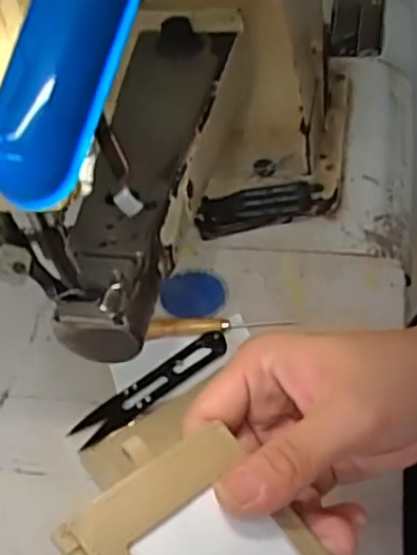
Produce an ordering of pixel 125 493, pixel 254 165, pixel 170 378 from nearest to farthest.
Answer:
pixel 125 493 < pixel 170 378 < pixel 254 165

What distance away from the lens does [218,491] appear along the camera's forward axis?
0.749 ft

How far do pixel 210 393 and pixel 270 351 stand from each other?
2.9 centimetres

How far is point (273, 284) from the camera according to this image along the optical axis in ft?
1.630

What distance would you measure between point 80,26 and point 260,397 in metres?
0.158

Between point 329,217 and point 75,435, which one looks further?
point 329,217

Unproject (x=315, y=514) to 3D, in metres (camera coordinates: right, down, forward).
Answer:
(0.040, 0.090, 0.248)

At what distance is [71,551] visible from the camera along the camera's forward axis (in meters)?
0.214

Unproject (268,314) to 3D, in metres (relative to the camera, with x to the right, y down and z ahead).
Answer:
(0.044, 0.027, 0.483)

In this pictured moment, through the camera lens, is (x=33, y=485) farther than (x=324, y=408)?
Yes

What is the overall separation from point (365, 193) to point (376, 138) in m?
0.087

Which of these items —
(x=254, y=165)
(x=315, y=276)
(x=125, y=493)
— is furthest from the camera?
(x=254, y=165)

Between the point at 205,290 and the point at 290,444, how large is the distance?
0.893 ft

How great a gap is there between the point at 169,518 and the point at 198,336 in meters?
0.250

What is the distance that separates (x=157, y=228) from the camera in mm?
343

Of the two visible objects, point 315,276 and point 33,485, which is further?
point 315,276

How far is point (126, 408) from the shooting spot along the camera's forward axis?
0.433 metres

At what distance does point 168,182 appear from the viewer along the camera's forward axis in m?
0.361

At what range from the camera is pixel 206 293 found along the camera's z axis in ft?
1.635

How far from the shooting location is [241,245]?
0.533 m

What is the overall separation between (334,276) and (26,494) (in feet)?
0.853

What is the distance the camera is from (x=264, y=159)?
54.9 cm

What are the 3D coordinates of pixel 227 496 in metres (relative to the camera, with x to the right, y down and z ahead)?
(0.006, 0.076, 0.227)
